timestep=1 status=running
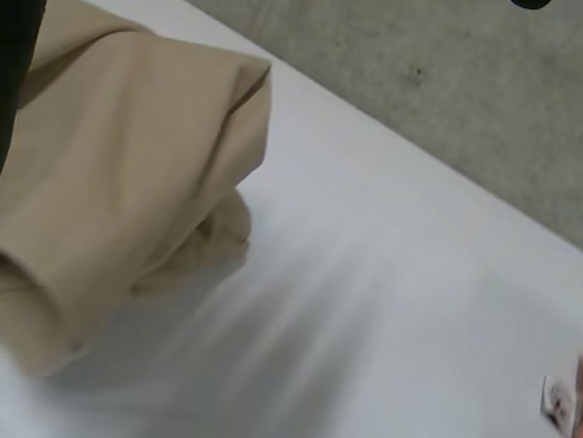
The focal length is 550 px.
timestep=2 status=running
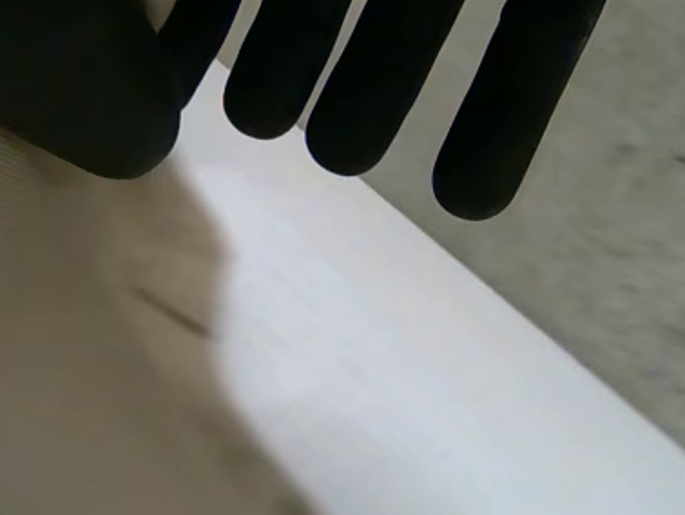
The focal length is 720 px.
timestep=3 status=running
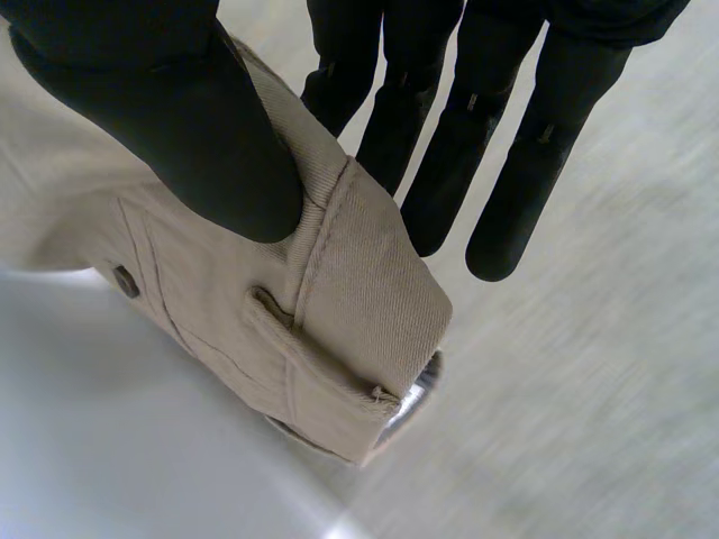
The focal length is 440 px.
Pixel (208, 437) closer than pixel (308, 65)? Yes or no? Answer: yes
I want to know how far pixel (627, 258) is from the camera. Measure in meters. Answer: 0.520 meters
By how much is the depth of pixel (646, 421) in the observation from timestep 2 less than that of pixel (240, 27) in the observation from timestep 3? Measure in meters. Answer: 0.152 meters
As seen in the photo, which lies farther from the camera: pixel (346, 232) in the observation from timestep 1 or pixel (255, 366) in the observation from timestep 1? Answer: pixel (346, 232) in the observation from timestep 1
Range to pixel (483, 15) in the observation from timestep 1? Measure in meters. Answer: 0.575 meters
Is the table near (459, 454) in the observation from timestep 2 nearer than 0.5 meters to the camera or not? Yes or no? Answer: yes
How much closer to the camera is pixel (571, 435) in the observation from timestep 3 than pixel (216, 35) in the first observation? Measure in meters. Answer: 0.156 meters
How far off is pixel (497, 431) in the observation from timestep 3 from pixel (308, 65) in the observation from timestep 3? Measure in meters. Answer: 0.569 meters
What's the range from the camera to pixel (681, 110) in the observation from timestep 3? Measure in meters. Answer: 0.510 meters
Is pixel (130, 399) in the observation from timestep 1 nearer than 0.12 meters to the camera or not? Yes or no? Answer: no
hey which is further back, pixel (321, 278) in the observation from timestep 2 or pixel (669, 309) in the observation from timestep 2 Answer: pixel (669, 309) in the observation from timestep 2
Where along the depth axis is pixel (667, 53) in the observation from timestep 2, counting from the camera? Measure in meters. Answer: 0.534 meters
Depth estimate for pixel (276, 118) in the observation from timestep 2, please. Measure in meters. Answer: 0.138 meters
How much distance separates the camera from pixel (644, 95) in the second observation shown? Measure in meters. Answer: 0.545 meters
